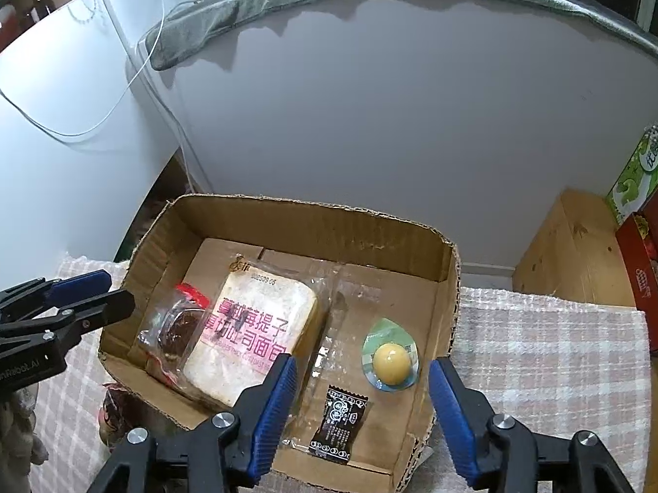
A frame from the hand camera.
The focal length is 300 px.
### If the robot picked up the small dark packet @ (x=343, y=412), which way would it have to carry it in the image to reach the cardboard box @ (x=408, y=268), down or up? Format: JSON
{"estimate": "up"}

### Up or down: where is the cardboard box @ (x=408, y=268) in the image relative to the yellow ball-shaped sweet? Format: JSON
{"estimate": "up"}

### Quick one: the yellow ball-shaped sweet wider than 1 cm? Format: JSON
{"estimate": true}

